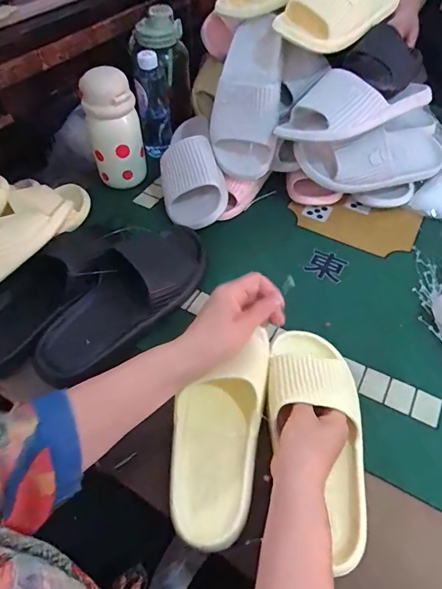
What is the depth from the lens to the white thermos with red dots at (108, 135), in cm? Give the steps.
Opposite edges: (100, 66), (128, 189)
True size across the view: about 20.6 cm
Size in the image = sqrt((128 - 100)^2 + (189 - 66)^2) = 126 px
Focal length: about 400 px
Distance = focal length * true size / size in the image = 400 * 20.6 / 126 = 65.4 cm
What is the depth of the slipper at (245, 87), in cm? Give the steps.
Opposite edges: (260, 16), (244, 180)
True size across the view: about 26.2 cm
Size in the image = sqrt((260 - 244)^2 + (180 - 16)^2) = 165 px
Distance = focal length * true size / size in the image = 400 * 26.2 / 165 = 63.5 cm
